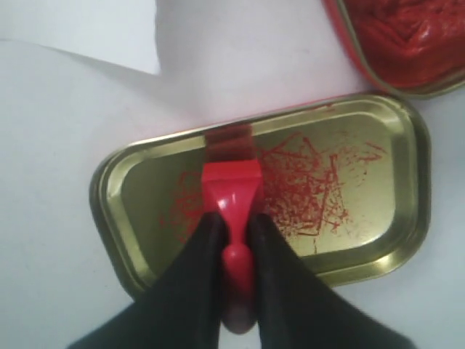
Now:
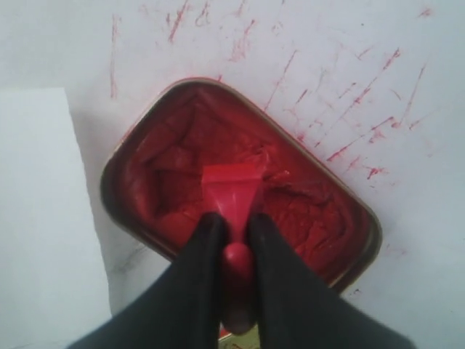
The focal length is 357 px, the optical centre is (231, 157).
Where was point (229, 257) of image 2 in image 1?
moved
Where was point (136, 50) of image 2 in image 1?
out of view
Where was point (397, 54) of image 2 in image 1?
out of view
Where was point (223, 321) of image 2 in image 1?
on the gripper
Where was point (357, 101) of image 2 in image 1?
out of view
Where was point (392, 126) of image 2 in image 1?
out of view
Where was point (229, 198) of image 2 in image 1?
moved
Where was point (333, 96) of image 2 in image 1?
out of view
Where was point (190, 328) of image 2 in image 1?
on the gripper
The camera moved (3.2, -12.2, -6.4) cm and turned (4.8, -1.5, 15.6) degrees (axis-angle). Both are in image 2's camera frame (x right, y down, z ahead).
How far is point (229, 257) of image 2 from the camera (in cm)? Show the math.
Same point in image 1: it moved, so can't triangulate
Depth: about 10.3 cm
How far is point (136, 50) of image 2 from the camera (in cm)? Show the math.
Same point in image 1: out of view, so can't triangulate
Depth: about 17.1 cm
